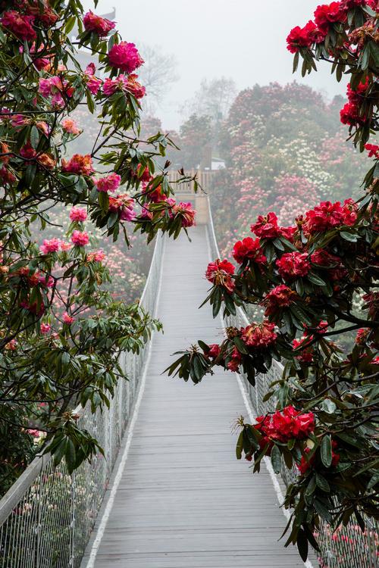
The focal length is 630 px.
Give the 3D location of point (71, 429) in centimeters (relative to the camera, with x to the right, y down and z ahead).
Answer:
(-50, 61, 266)

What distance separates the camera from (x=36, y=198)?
266cm

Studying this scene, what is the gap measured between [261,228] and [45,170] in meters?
0.89

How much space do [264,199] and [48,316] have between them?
13.9 m

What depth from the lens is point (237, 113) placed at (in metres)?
23.3

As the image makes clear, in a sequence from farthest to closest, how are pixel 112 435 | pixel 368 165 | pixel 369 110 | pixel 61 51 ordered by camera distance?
pixel 368 165
pixel 112 435
pixel 61 51
pixel 369 110

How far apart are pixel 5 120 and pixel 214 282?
43.3 inches

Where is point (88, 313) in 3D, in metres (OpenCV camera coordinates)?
(-2.26, 0.65, 14.05)

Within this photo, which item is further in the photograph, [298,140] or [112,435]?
[298,140]

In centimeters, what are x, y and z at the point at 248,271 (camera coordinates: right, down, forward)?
(21, -5, 229)

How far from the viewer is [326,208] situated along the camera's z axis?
2.19 meters

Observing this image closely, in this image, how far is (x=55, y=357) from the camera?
3088mm

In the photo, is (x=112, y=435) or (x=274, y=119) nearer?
(x=112, y=435)

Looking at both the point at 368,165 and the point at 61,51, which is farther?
the point at 368,165

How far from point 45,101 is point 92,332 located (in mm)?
1832

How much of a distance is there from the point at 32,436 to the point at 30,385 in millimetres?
1444

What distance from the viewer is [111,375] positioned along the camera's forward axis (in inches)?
135

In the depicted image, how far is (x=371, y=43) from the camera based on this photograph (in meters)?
2.10

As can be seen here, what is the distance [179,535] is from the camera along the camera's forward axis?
14.5ft

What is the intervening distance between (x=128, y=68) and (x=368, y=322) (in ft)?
4.85

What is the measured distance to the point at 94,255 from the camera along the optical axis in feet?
13.8

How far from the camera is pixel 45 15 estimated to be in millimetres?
2635

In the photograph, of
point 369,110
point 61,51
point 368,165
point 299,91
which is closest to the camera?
point 369,110
